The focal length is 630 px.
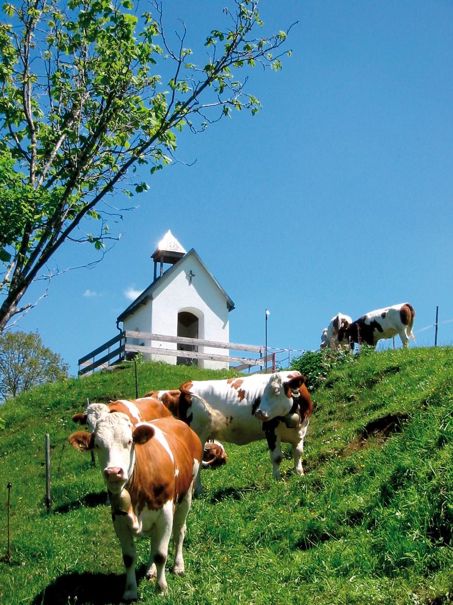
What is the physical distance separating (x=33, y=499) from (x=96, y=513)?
2760mm

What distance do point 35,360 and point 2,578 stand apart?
118 ft

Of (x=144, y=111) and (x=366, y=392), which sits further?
(x=366, y=392)

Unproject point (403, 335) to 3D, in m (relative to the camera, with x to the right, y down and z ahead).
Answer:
(5.73, 1.08, 20.50)

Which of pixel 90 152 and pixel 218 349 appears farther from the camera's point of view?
pixel 218 349

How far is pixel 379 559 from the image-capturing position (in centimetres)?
623

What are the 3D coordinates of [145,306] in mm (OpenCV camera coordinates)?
(-4030, 198, 31656)

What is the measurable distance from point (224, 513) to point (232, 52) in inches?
248

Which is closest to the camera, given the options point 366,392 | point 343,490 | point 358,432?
point 343,490

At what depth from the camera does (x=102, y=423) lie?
6.67 metres

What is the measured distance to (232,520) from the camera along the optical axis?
8789 mm

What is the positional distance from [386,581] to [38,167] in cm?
609

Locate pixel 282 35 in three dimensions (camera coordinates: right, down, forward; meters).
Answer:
(0.67, -3.21, 7.63)

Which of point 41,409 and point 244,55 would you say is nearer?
point 244,55

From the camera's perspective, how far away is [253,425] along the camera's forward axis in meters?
11.7

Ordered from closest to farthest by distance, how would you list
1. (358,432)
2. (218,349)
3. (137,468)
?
1. (137,468)
2. (358,432)
3. (218,349)

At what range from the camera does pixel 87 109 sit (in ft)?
26.1

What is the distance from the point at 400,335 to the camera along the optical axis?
20.6 meters

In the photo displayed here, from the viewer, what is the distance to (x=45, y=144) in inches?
320

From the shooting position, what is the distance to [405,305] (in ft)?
67.5

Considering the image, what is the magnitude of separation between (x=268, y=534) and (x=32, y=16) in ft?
23.0

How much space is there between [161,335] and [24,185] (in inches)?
848

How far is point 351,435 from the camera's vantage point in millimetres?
10938
